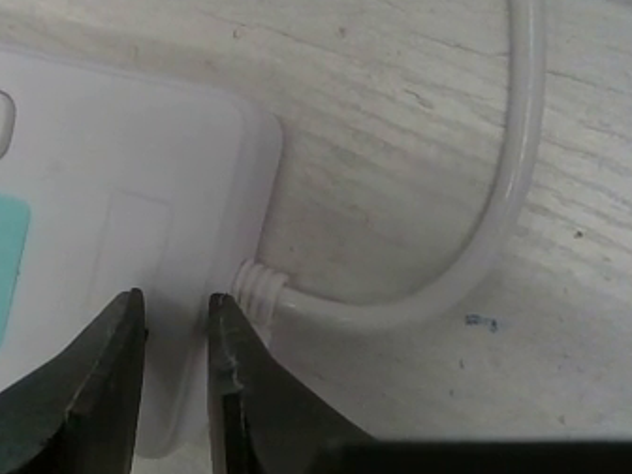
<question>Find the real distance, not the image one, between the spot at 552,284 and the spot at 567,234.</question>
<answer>About 0.011m.</answer>
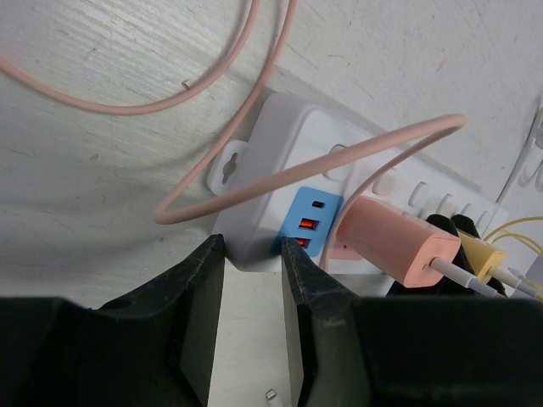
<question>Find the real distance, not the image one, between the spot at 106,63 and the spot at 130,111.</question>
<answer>About 0.017m.</answer>
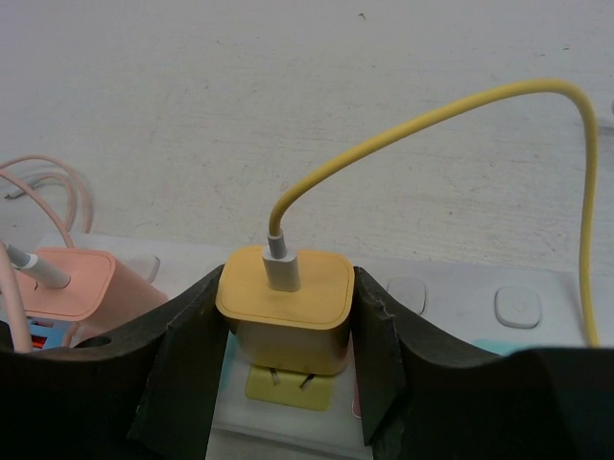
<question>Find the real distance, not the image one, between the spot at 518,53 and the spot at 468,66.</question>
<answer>About 0.033m.</answer>
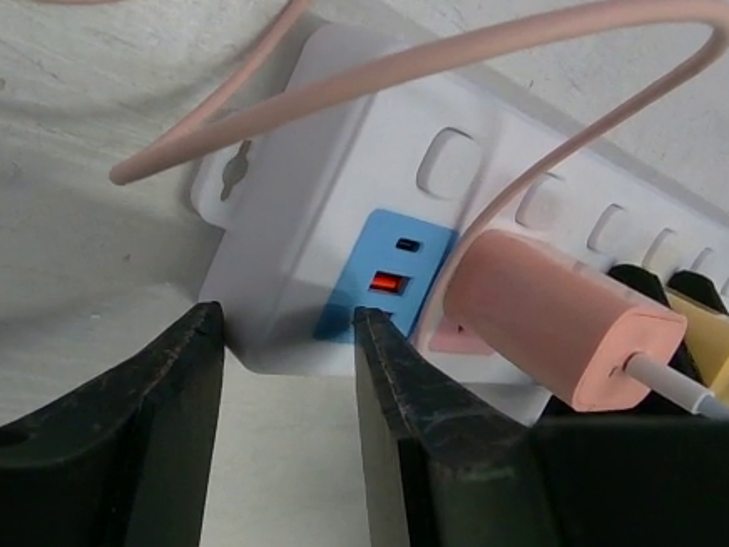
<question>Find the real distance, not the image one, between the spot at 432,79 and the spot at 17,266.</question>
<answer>About 0.094m.</answer>
